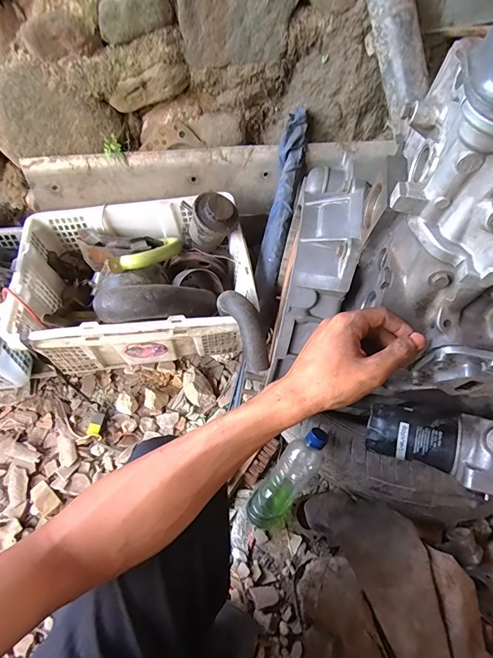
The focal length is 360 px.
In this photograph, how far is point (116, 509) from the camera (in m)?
0.298

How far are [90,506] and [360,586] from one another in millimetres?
430

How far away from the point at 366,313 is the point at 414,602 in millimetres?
439

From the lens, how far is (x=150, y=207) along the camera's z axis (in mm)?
826

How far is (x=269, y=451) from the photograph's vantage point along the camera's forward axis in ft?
2.361

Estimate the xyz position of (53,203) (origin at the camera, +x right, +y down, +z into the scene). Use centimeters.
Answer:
(-46.5, -30.2, 85.7)

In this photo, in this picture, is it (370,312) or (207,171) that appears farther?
(207,171)

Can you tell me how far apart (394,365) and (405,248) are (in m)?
0.127

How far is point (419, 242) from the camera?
0.338m

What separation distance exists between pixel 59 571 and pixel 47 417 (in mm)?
623

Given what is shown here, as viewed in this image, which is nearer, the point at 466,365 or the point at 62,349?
the point at 466,365

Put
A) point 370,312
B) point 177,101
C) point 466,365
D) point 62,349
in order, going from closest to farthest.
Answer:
point 370,312 → point 466,365 → point 62,349 → point 177,101

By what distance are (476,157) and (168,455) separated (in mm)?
344

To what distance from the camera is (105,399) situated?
84.3 cm

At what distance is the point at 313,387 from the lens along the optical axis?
30.4 cm

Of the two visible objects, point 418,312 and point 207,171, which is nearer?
point 418,312

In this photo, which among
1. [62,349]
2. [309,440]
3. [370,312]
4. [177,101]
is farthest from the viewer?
[177,101]

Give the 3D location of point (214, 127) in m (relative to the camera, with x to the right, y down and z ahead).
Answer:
(-0.072, -0.454, 0.805)

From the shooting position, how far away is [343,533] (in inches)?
21.13

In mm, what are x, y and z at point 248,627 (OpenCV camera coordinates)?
(4, 454, 542)

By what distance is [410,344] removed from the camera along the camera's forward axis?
314mm

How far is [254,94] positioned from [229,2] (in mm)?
157

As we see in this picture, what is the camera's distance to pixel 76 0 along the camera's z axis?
66.0cm
